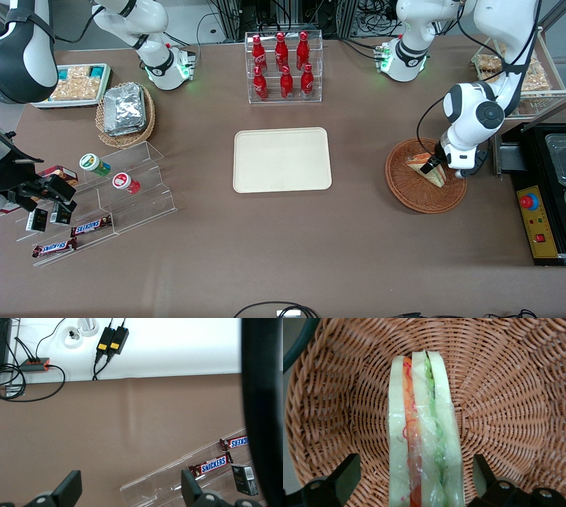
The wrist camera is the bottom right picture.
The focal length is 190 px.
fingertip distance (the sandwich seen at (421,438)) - 4.1 cm
